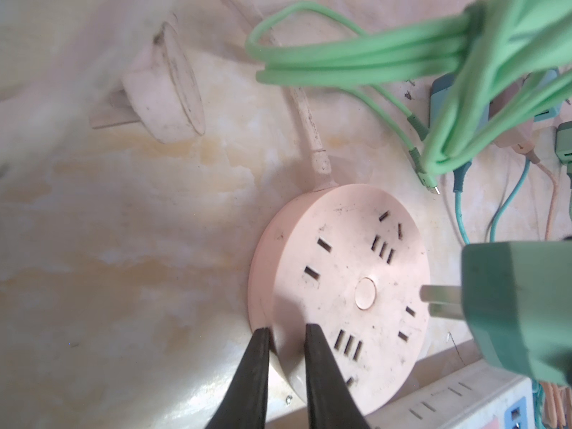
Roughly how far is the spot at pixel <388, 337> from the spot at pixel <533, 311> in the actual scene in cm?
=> 7.2cm
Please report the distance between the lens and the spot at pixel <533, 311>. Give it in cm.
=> 6.1cm
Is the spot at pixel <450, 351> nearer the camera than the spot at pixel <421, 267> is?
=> no
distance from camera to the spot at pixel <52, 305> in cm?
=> 8.6cm
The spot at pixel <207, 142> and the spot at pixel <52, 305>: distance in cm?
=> 8.2cm
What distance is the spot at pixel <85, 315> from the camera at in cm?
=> 9.0cm
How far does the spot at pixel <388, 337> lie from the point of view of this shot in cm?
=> 12.3cm
